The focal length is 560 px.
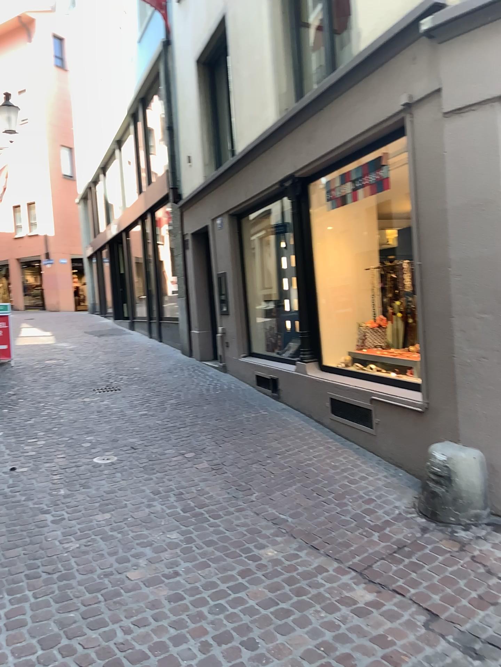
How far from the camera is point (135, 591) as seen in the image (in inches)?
114

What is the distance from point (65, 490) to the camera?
4254 millimetres

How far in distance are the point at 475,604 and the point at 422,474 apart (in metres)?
1.26

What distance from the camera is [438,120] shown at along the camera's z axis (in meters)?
3.63

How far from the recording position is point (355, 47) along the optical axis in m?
4.52

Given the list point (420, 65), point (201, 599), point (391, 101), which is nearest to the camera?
point (201, 599)

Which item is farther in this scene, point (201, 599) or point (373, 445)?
point (373, 445)

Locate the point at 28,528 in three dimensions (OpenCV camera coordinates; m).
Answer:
(-1.45, 1.29, 3.62)

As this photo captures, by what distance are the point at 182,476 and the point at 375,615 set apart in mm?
2181

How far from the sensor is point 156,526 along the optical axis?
364 centimetres

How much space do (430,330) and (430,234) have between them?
0.68 metres

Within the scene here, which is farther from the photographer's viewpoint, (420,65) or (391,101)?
(391,101)

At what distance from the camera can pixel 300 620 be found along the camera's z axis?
2654 mm

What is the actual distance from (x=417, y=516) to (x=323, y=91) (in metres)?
3.53

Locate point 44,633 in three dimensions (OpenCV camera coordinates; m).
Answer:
(-0.96, 1.40, 2.57)

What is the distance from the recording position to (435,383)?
3.97 m

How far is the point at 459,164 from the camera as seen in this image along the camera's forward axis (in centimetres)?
356

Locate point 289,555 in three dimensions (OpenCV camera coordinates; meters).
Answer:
(0.22, 1.32, 3.27)

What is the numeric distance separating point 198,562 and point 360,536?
3.34ft

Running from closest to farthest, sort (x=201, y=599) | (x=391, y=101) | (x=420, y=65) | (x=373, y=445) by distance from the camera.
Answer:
(x=201, y=599), (x=420, y=65), (x=391, y=101), (x=373, y=445)

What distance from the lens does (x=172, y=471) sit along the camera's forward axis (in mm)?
4641

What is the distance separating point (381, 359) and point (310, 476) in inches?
47.8
